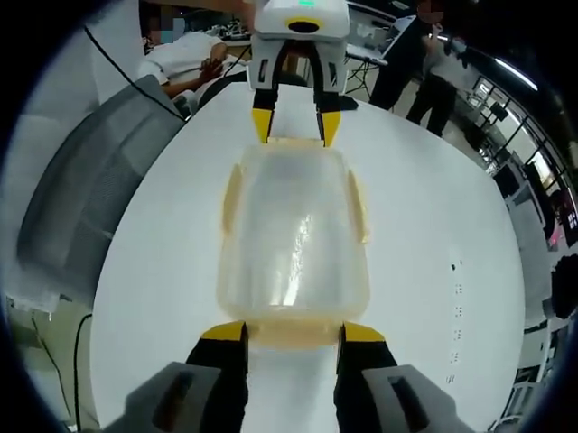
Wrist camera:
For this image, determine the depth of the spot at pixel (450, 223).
28.6cm.
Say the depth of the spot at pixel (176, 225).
23.1cm.
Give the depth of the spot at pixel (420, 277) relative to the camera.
23.1cm.
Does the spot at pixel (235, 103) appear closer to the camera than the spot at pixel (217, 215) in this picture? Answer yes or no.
No.
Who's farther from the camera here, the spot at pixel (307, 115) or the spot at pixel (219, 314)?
The spot at pixel (307, 115).
